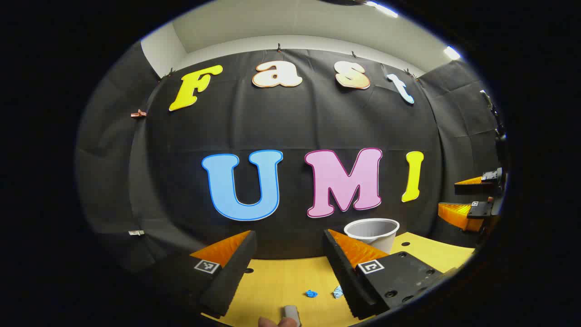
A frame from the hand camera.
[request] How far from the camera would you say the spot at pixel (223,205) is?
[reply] It's roughly 50.5 cm from the lens.
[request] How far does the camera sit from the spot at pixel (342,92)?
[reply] 56.1 cm from the camera.
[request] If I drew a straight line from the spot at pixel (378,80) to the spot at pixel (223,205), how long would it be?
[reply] Roughly 106.4 cm.
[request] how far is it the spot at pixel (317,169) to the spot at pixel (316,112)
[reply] Straight line: 26.3 cm.
